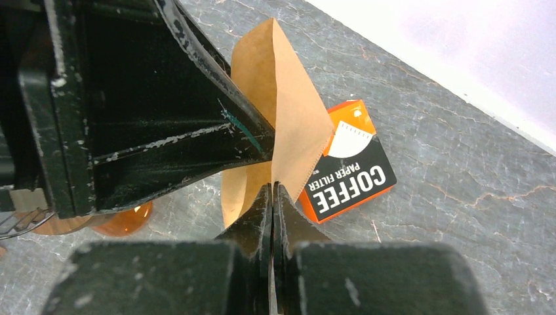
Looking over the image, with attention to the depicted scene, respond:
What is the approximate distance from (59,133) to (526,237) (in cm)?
60.2

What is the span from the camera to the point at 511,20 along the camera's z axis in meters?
0.399

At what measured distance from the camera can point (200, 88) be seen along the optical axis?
0.092 m

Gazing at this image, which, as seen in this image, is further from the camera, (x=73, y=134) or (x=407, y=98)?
(x=407, y=98)

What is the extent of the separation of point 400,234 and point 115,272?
0.467m

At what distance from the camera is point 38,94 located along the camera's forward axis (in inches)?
2.47

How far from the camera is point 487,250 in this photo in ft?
1.434

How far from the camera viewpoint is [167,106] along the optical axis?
3.63 inches

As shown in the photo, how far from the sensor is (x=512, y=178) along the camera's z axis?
0.475 m

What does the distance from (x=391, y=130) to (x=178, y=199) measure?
1.211 ft

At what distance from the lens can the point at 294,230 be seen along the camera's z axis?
0.087m

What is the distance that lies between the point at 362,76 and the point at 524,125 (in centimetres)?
29.9

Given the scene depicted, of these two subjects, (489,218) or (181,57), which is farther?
(489,218)

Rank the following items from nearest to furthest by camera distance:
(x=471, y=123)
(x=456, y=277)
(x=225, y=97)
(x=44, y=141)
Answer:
1. (x=456, y=277)
2. (x=44, y=141)
3. (x=225, y=97)
4. (x=471, y=123)

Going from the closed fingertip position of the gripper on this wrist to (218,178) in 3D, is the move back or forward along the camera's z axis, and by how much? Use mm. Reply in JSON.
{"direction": "forward", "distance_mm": 296}

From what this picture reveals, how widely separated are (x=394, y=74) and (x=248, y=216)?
51.0 cm

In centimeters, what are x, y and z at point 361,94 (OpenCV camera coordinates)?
(15.2, -11.5, 50.5)

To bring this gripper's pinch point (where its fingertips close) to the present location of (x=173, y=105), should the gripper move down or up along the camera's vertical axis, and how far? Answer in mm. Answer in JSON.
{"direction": "up", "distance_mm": 34}

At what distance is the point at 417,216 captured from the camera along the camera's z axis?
0.446 metres

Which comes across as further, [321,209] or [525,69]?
[525,69]

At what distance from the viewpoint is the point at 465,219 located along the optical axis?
0.449m

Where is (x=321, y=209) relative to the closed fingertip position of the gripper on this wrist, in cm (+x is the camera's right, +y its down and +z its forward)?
(6.2, 5.2, 23.5)

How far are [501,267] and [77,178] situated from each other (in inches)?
21.94

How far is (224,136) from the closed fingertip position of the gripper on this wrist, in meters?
0.049

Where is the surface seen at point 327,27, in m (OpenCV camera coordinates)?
(0.098, -0.251, 0.544)

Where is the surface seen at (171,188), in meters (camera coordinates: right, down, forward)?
(-0.040, 0.012, 0.109)

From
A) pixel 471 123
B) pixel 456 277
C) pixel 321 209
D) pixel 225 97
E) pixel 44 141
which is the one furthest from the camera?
pixel 471 123
